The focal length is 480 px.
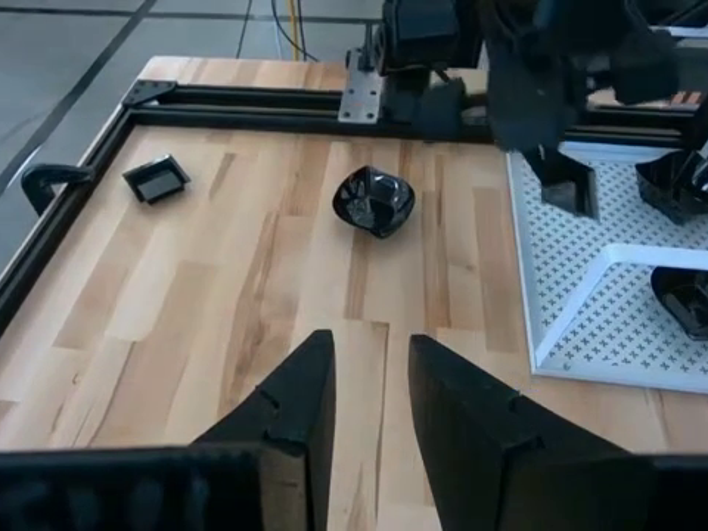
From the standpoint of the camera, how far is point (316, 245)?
1.660ft

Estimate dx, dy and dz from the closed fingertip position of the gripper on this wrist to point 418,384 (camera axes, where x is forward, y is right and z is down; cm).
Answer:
(-1.3, 0.8, 0.4)

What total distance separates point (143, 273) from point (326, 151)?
0.878 feet

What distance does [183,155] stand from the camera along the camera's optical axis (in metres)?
0.595

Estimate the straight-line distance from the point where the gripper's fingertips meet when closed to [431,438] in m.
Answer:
0.026

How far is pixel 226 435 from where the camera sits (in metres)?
0.061

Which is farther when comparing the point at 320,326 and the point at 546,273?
the point at 546,273

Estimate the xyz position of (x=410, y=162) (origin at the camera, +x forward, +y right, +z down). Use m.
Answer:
(0.591, 0.069, -0.126)

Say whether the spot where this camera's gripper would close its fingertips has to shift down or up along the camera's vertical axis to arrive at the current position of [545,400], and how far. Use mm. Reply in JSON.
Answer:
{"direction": "down", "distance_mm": 92}

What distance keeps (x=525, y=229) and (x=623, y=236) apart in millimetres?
102

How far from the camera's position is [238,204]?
0.543 m

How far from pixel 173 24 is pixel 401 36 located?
269.8 centimetres

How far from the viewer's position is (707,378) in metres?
0.412

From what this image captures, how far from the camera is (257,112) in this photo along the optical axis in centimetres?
63.3

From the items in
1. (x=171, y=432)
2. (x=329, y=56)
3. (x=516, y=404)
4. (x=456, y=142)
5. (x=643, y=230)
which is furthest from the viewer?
(x=329, y=56)

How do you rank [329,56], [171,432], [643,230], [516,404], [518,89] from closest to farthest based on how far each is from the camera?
[516,404] < [518,89] < [171,432] < [643,230] < [329,56]

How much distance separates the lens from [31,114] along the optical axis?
215.0cm

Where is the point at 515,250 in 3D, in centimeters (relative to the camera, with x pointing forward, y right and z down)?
(50.4, 16.7, -1.6)

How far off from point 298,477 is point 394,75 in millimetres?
576

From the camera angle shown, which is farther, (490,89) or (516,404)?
(490,89)

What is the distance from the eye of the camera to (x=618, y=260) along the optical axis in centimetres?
29.9

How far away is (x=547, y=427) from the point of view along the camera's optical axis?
2.59 inches

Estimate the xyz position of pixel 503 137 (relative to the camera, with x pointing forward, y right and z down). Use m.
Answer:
(0.343, 0.105, -0.090)

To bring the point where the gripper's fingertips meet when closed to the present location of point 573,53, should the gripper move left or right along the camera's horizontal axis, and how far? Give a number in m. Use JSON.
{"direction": "right", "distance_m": 0.128}

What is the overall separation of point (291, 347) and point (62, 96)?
2.429 meters

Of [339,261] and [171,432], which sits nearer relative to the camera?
[171,432]

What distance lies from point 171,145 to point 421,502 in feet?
1.658
